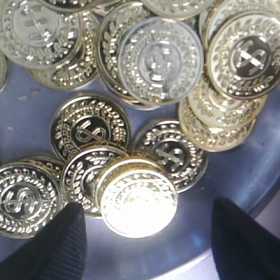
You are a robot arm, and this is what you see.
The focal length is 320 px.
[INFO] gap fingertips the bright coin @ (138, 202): 20 mm.
